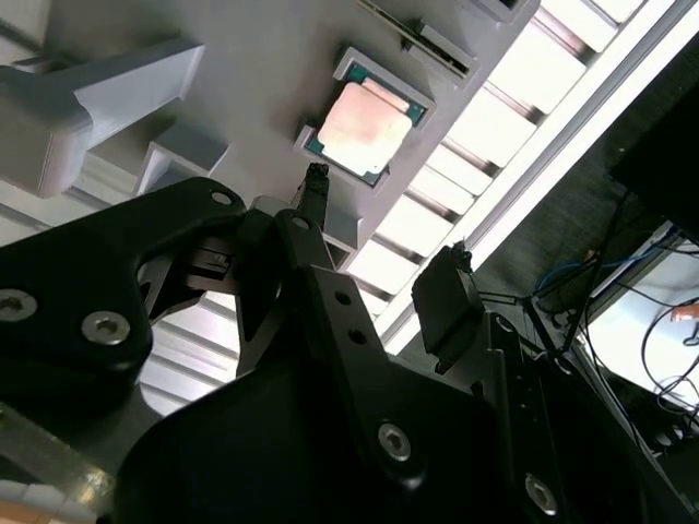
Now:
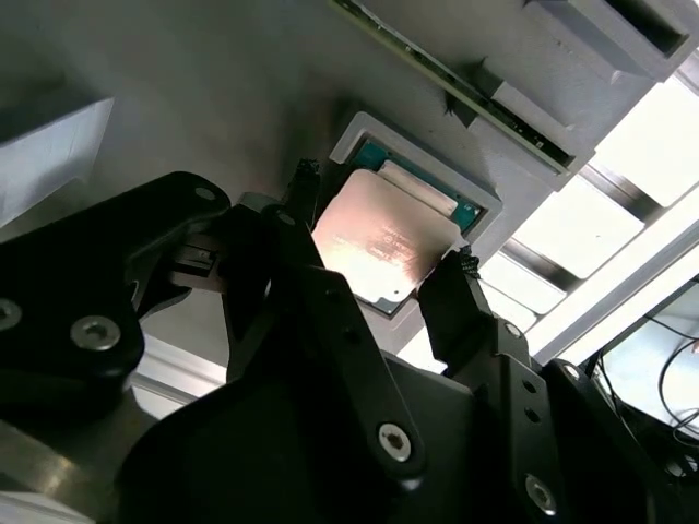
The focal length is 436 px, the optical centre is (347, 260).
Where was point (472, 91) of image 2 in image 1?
[411, 32]
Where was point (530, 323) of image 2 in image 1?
[469, 204]
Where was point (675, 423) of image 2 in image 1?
[659, 390]
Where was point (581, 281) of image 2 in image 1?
[501, 169]
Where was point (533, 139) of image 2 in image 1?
[447, 58]
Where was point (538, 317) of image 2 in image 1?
[475, 198]
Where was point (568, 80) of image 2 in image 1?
[471, 28]
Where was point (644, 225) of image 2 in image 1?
[536, 127]
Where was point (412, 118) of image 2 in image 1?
[381, 53]
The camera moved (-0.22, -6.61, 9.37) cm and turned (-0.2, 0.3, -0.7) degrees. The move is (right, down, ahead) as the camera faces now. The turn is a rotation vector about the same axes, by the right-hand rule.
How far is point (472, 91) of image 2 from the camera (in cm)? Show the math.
Same point in image 1: (411, 32)
Lens distortion: small
With the camera's turn undone = (411, 32) rotated by (0.2, -0.3, 0.7) degrees = (412, 31)
Parallax in x = 412 - 472 = -60 px
Pixels from centre = 412 - 347 = 65 px
Depth = (focal length * move right - pixels from centre * move ahead) / parallax = (436 * (-0.22) - 65 * 9.37) / (-60) = (-95.92 - 609.05) / (-60) = -704.97 / (-60) = 11.7 cm
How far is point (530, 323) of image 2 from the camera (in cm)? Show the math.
Same point in image 1: (469, 204)
Lens distortion: small
With the camera's turn undone = (469, 204) rotated by (0.2, -0.3, 0.7) degrees = (467, 204)
Parallax in y = 204 - 323 = -119 px
Pixels from centre = 204 - 260 = -56 px
Depth = (focal length * move down - pixels from centre * move ahead) / parallax = (436 * (-6.61) - (-56) * 9.37) / (-119) = (-2881.96 - (-524.72)) / (-119) = -2357.24 / (-119) = 19.8 cm
